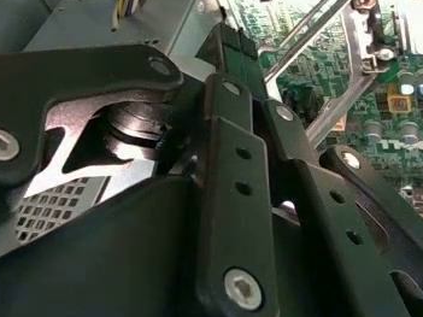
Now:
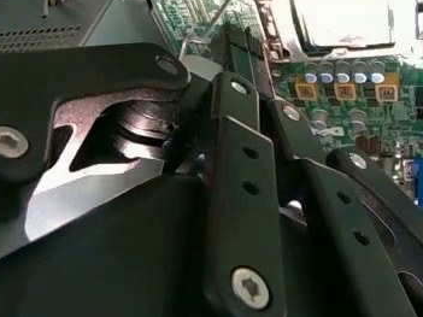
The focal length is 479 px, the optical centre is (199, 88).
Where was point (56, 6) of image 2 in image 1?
[125, 18]
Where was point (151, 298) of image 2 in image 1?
on the gripper
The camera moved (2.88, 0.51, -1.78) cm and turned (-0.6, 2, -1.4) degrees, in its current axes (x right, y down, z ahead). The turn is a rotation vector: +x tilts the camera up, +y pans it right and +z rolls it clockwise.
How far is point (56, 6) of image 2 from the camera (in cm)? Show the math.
Match in image 1: (125, 18)
Lens distortion: small
Corrected for the turn = (125, 18) rotated by (0.6, -2, 1.4) degrees = (109, 10)
Parallax in x = 109 - 56 = 53 px
Pixels from centre = 109 - 199 = -90 px
Depth = (focal length * move right - pixels from centre * move ahead) / parallax = (479 * 2.88 - (-90) * (-1.78)) / 53 = (1379.52 - 160.2) / 53 = 1219.32 / 53 = 23.0 cm
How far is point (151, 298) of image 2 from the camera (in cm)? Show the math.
Match in image 1: it moves with the camera, so can't triangulate
Depth ≈ 6.4 cm
